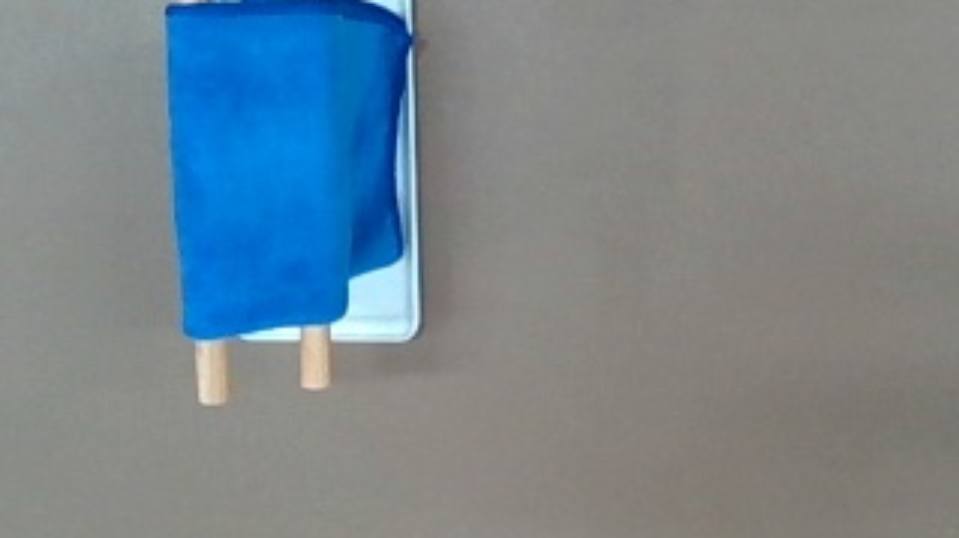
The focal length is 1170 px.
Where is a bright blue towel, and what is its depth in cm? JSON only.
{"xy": [287, 85], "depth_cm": 52.5}
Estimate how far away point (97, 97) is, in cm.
64.8
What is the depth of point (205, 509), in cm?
67.7
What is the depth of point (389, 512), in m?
0.672
